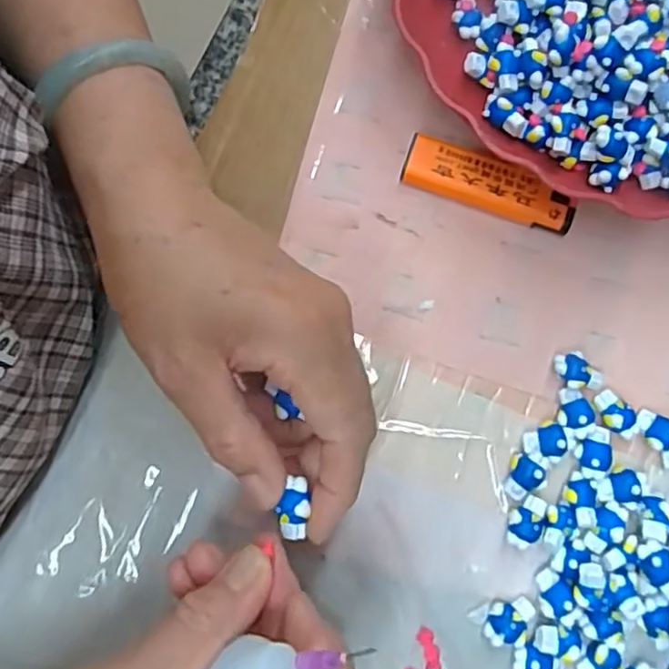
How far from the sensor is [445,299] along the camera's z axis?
0.303 metres

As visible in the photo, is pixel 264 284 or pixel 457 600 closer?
pixel 264 284

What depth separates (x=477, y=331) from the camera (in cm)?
30.4

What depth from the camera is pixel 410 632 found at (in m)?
0.296

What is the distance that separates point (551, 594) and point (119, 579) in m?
0.178

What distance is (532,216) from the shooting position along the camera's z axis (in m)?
0.296

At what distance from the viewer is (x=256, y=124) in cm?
31.3

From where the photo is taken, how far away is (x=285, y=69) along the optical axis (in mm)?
315

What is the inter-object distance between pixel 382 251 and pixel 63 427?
15.5 centimetres

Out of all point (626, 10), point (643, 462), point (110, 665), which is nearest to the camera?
point (110, 665)

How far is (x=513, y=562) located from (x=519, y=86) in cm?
20.9

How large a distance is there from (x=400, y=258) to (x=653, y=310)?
120 millimetres

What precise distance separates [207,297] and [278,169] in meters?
0.105

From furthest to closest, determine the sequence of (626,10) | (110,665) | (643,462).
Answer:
(643,462) > (626,10) > (110,665)

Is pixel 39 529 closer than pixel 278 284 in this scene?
No

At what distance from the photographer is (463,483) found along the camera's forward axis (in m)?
0.298

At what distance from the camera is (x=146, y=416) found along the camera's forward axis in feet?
1.016

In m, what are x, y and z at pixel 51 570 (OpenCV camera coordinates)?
(-0.115, 0.094, 0.302)

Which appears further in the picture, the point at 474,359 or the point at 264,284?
the point at 474,359

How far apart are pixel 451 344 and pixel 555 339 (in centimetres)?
4.8

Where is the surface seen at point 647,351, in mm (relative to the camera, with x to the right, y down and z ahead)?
(143, 7, 300)

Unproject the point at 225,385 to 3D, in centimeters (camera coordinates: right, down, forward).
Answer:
(-3.6, 1.6, 23.6)

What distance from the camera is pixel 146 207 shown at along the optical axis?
9.49 inches
